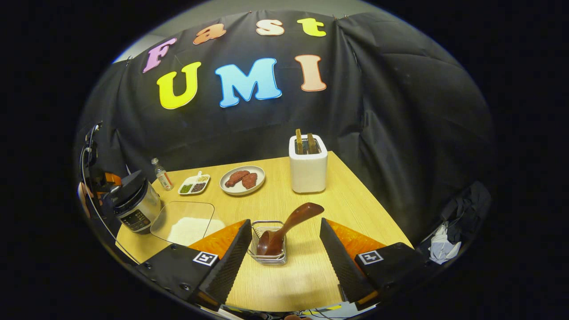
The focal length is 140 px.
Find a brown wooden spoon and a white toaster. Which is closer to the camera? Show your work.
Brown wooden spoon: pixel (289, 224), depth ≈ 22.2 cm
White toaster: pixel (308, 166), depth ≈ 44.1 cm
Compare the depths: 22.2 < 44.1
Closer to the camera: brown wooden spoon
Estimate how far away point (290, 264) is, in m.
0.259
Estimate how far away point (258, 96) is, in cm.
73.5
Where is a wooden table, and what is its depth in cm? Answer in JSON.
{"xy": [355, 208], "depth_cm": 39.4}
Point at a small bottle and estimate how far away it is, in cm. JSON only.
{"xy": [162, 173], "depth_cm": 52.1}
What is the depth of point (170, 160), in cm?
75.7
